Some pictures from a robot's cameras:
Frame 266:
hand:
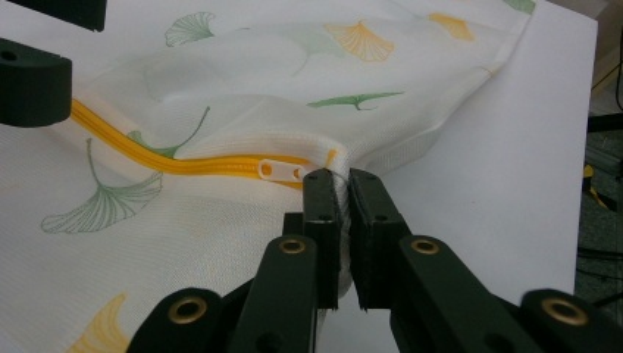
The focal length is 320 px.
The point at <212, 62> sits 22 centimeters from the camera.
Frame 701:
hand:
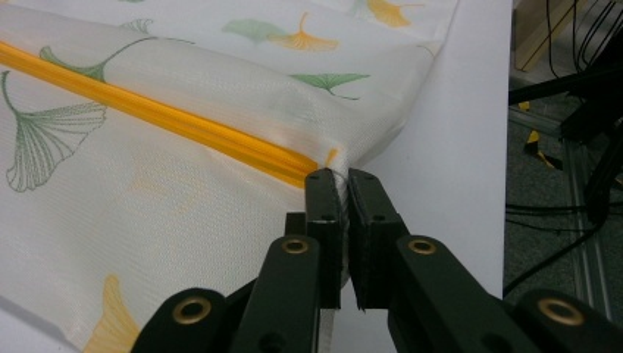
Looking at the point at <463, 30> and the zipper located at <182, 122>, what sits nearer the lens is the zipper located at <182, 122>.
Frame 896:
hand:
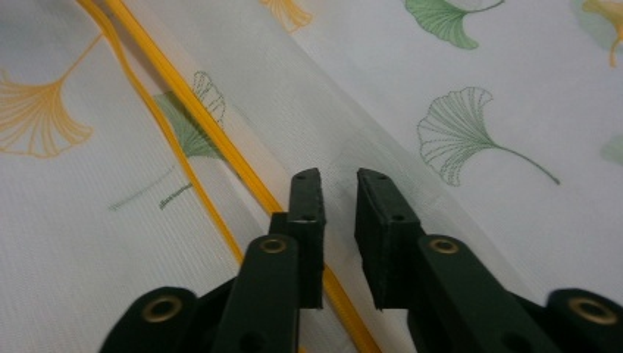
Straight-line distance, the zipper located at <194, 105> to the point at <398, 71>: 9 centimeters.
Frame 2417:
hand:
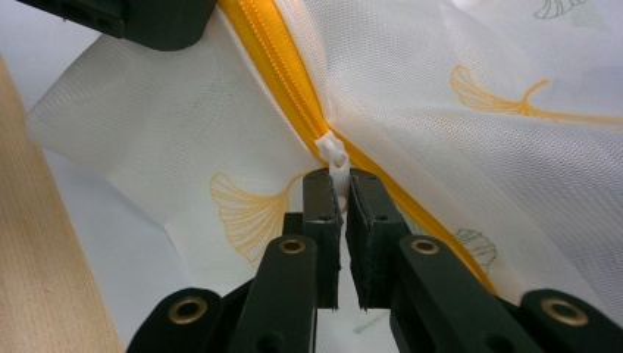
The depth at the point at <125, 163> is 12 centimeters.
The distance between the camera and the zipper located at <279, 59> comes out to 9 centimeters.
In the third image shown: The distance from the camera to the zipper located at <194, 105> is 13 centimeters.
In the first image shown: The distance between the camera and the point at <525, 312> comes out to 6 centimeters.
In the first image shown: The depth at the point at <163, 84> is 21 centimeters.
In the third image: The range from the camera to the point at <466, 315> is 5 centimeters.
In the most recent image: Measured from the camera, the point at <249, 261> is 12 centimeters away.
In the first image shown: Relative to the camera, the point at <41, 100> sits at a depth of 9 centimeters.
